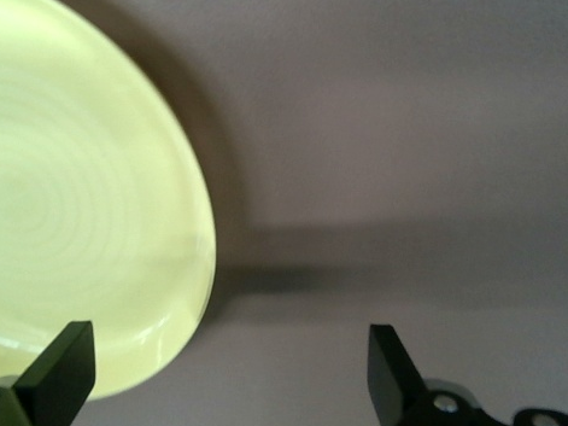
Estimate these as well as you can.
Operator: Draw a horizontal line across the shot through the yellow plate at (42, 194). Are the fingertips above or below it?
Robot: below
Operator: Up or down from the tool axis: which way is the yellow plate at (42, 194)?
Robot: up
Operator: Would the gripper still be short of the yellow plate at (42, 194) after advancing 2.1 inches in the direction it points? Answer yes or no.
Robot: no
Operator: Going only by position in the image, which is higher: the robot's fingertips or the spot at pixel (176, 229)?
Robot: the spot at pixel (176, 229)
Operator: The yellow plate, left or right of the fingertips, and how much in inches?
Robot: left 3.1
